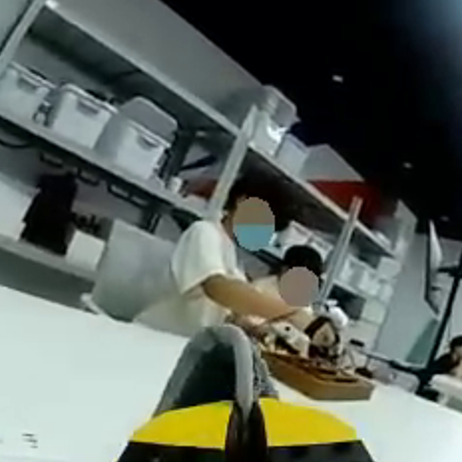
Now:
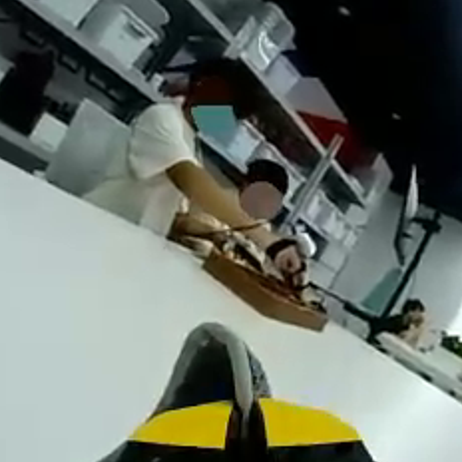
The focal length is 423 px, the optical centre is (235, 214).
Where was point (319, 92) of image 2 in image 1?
[330, 157]
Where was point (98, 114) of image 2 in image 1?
[129, 233]
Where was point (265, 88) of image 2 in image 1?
[279, 170]
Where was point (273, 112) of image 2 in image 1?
[291, 190]
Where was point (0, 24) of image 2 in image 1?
[19, 151]
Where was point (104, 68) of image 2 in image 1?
[125, 182]
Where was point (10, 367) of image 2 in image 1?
out of view
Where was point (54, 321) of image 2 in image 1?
hidden
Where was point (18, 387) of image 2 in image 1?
out of view
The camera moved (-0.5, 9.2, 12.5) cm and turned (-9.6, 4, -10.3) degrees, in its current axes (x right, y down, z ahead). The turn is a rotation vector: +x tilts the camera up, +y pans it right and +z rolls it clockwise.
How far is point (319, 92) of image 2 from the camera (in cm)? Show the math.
In image 1: (330, 157)
Lens distortion: too large to triangulate
Depth ≈ 416.7 cm
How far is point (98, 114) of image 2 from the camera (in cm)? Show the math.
In image 1: (129, 233)
Lens distortion: too large to triangulate
Depth ≈ 156.6 cm
